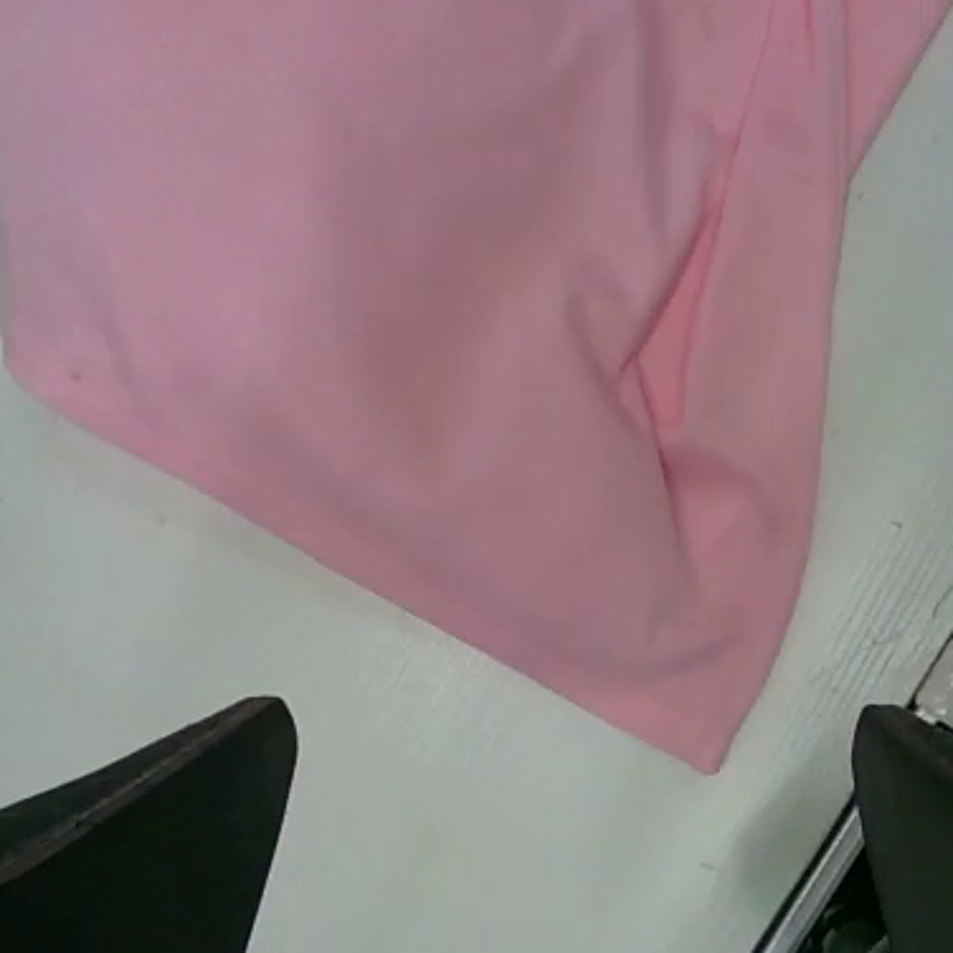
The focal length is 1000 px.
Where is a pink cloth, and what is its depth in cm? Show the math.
Pixel: (447, 277)
Edges: (21, 378), (825, 378)
Apparent span = 825 - 21 = 804 px
True span: about 34.9 cm
Distance = focal length * true span / apparent span = 1000 * 34.9 / 804 = 43.4 cm
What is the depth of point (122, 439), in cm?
43.3
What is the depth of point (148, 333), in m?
0.426
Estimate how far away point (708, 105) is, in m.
0.392
